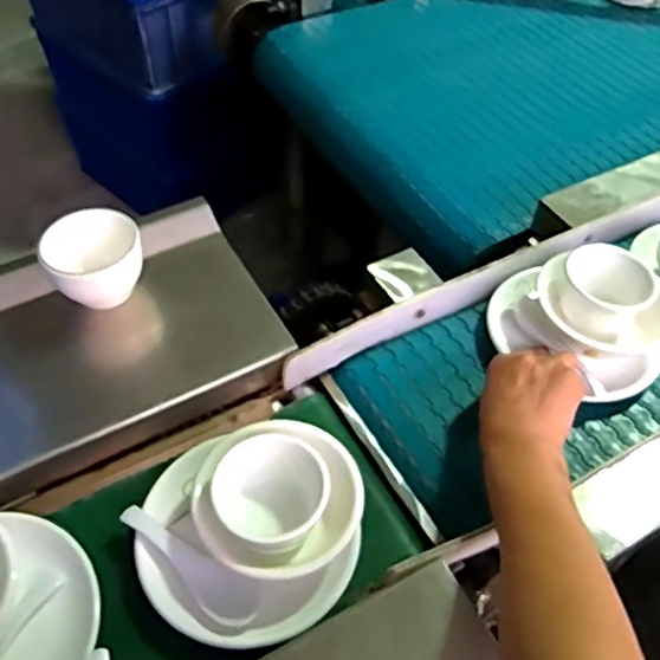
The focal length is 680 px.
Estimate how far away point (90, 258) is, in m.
0.536
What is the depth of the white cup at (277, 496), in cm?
47.7
